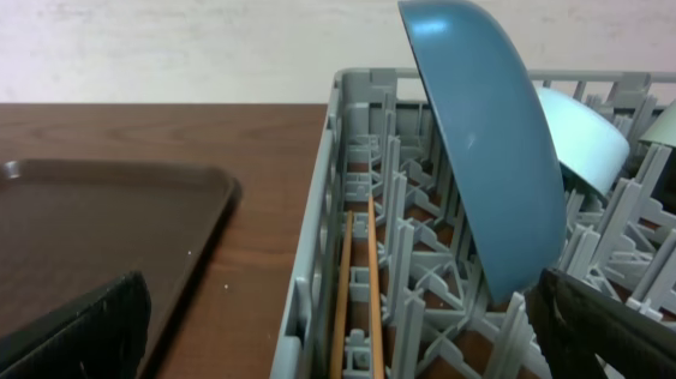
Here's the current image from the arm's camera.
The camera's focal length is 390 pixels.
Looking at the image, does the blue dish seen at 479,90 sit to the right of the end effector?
Yes
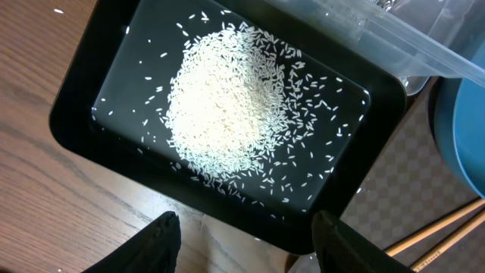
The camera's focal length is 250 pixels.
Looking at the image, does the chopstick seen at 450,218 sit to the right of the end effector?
Yes
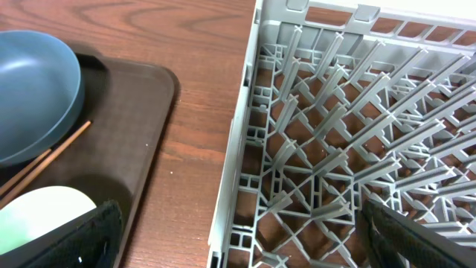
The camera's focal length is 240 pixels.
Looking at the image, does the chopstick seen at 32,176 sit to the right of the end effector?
No
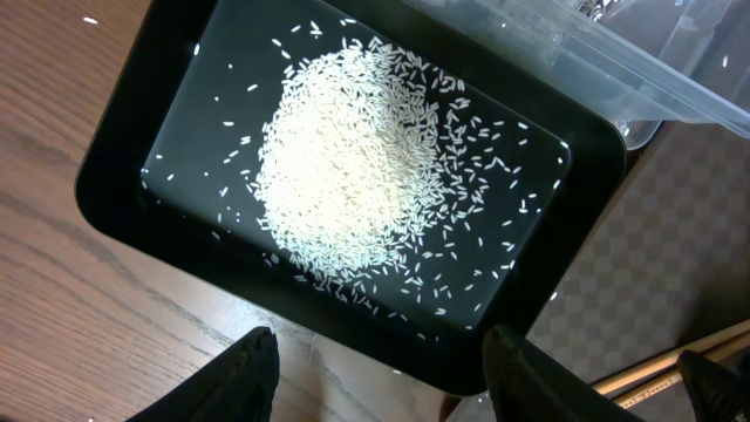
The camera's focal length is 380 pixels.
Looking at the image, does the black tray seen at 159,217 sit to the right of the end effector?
No
